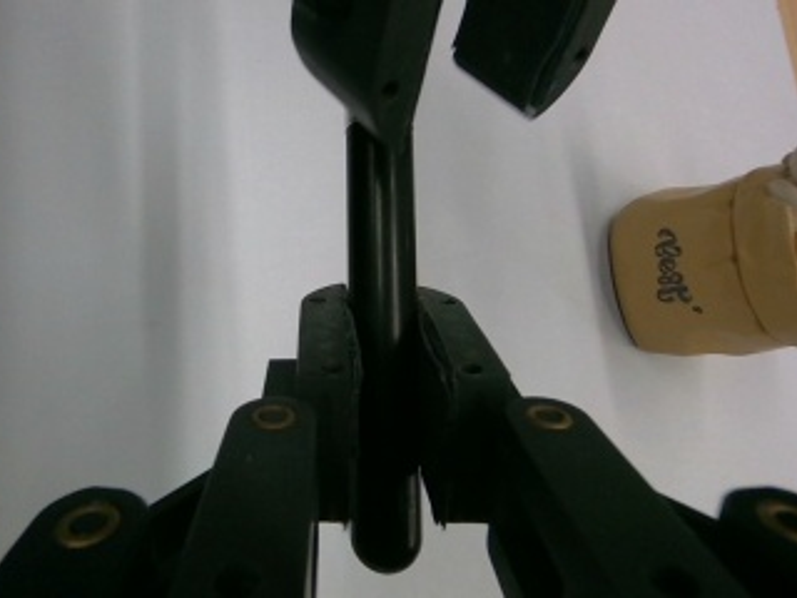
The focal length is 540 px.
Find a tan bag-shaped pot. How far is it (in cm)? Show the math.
Position in the image: (735, 287)
Opposite edges: (734, 180), (734, 352)
Apparent size = 352 - 180 = 172 px
Physical size ≈ 7.2 cm
Distance from the camera = focal length × physical size / apparent size = 540 × 7.2 / 172 = 22.6 cm
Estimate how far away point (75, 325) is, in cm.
16.9
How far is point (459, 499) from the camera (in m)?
0.075
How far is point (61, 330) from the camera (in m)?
0.167
